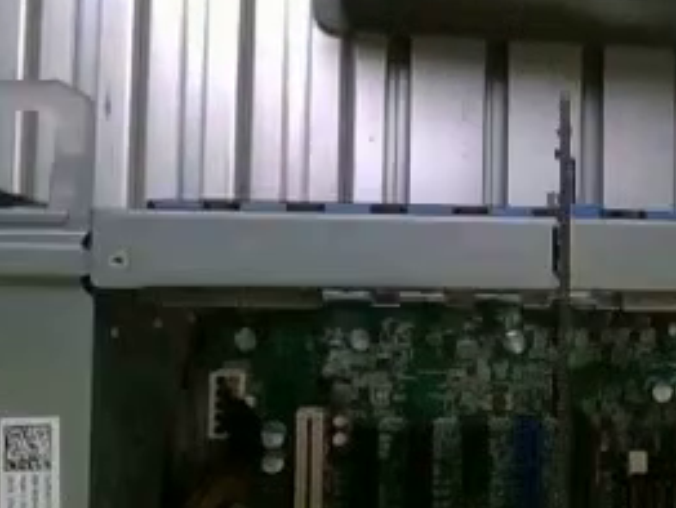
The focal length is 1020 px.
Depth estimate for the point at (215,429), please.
About 37.6 centimetres.
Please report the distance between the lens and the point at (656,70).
About 40.6 centimetres.
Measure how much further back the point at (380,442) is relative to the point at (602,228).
About 14.8 centimetres.
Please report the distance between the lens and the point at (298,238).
About 23.2 centimetres.
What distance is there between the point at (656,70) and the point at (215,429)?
About 22.5 centimetres.
